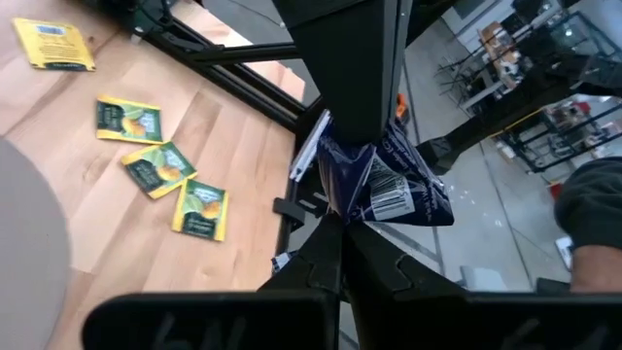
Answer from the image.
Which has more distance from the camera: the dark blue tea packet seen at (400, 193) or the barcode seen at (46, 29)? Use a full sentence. Measured from the camera, the farther of the barcode seen at (46, 29) and the dark blue tea packet seen at (400, 193) is the barcode.
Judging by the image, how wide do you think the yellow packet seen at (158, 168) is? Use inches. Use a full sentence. The span of the yellow packet seen at (158, 168) from edge to edge is 2.8 in.
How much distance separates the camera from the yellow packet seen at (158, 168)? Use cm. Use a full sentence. The range from the camera to the yellow packet seen at (158, 168) is 40.5 cm.
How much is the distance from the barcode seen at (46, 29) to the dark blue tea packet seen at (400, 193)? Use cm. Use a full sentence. The direct distance between the barcode seen at (46, 29) and the dark blue tea packet seen at (400, 193) works out to 51.3 cm.
